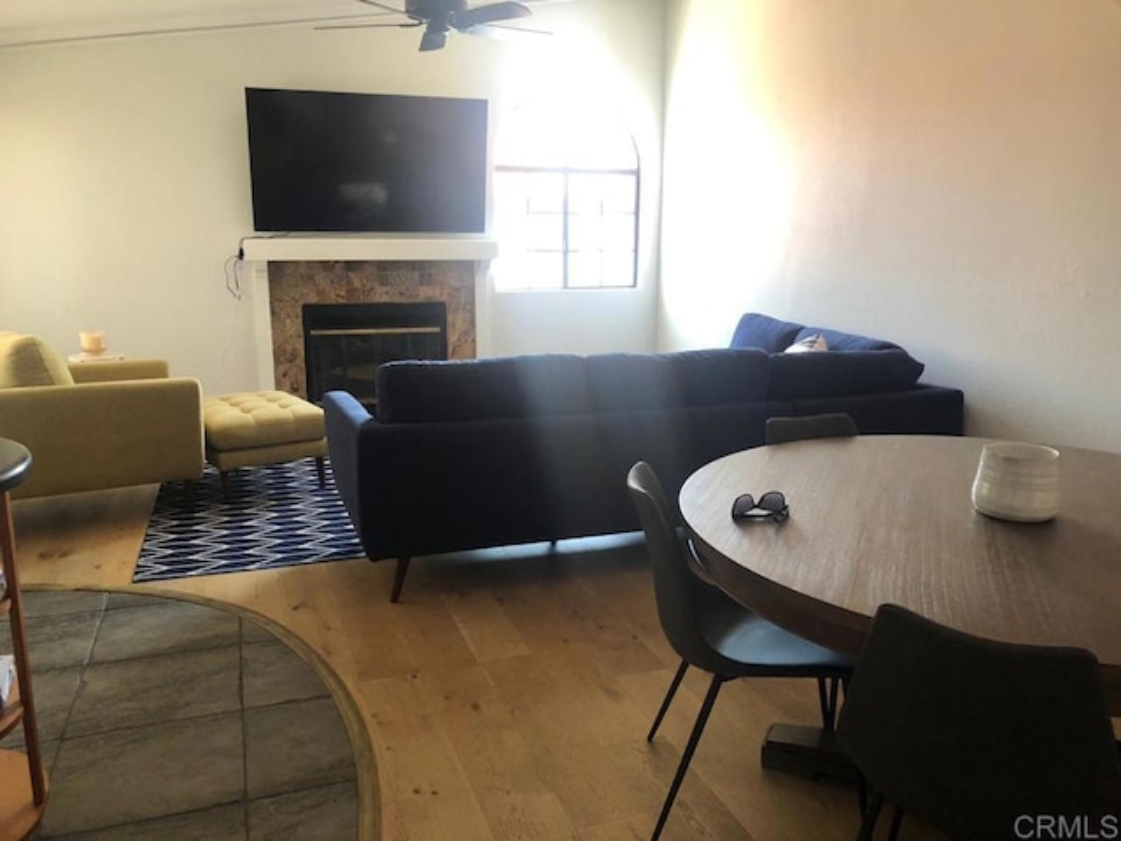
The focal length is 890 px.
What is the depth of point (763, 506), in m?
1.759
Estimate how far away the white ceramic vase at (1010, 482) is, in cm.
170.8
